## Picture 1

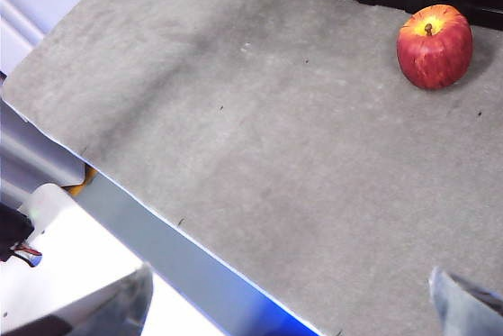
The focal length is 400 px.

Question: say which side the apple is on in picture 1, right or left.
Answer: Right.

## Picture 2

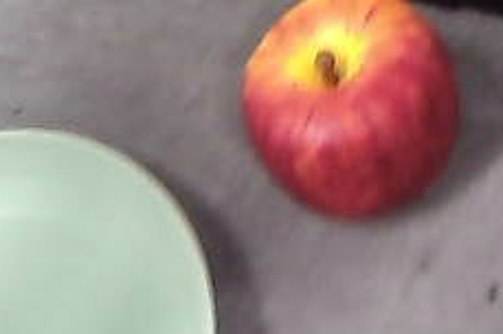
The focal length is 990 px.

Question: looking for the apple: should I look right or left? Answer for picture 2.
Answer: Right.

